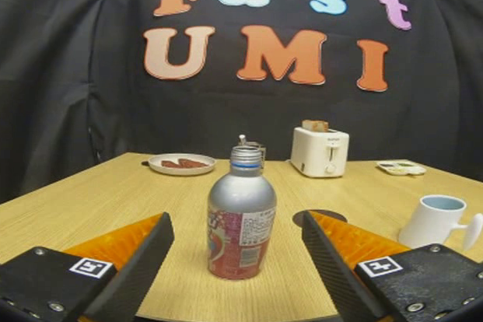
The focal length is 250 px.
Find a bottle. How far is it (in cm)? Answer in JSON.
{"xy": [241, 214], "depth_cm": 21.8}
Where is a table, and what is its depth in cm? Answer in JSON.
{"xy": [100, 201], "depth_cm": 45.8}
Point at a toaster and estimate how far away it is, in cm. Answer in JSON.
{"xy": [320, 151], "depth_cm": 63.2}
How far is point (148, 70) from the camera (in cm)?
89.7
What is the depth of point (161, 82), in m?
0.895
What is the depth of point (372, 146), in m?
0.833
